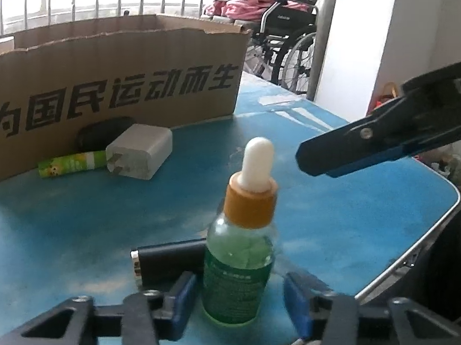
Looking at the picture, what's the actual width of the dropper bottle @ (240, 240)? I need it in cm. The dropper bottle @ (240, 240) measures 2.9 cm across.
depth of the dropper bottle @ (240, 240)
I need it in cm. Relative to the camera, the dropper bottle @ (240, 240) sits at a depth of 13.1 cm.
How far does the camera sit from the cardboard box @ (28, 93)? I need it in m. The depth of the cardboard box @ (28, 93) is 0.210 m.
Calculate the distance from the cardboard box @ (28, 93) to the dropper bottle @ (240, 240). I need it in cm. Straight-line distance, the cardboard box @ (28, 93) to the dropper bottle @ (240, 240): 22.1 cm.
